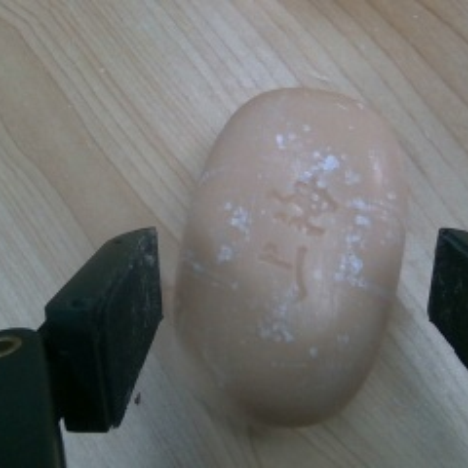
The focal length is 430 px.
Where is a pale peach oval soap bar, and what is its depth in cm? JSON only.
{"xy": [289, 258], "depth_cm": 10.2}
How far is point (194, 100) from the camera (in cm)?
14.1
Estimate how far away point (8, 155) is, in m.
0.140
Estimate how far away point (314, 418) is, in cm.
9.2
